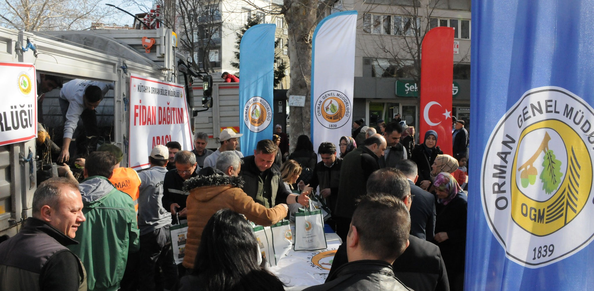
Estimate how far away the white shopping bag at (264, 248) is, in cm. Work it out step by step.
Edges: (260, 225), (274, 265)
Real size ≈ 39.6 cm
Apparent size = √((274 − 260)² + (265 − 225)²) = 42 px
Focal length ≈ 460 px
Distance = focal length × real size / apparent size = 460 × 39.6 / 42 = 433.7 cm
